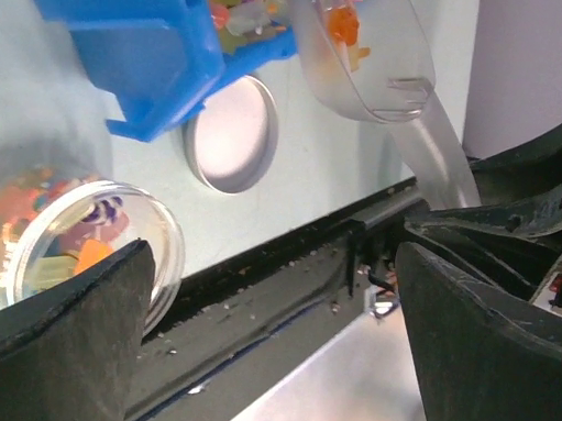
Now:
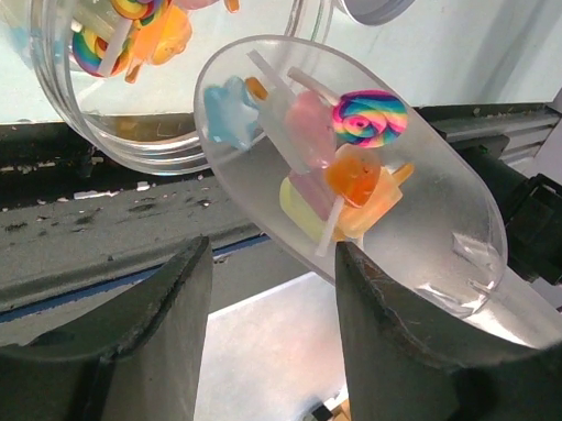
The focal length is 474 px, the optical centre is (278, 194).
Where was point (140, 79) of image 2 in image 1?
hidden
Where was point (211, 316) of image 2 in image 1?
out of view
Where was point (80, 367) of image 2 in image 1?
on the gripper
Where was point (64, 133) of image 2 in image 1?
hidden
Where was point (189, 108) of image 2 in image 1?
hidden
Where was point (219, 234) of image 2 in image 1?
[194, 370]
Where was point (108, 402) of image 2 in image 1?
on the gripper
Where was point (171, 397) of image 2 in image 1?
on the gripper
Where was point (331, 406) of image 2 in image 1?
out of view
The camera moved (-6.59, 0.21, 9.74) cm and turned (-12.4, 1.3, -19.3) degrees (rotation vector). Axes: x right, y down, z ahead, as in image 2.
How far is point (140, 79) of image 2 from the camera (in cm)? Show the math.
In image 1: hidden, so can't triangulate
Estimated depth ≈ 18.5 cm
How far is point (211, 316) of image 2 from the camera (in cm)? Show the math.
In image 1: out of view, so can't triangulate
Estimated depth ≈ 32.9 cm
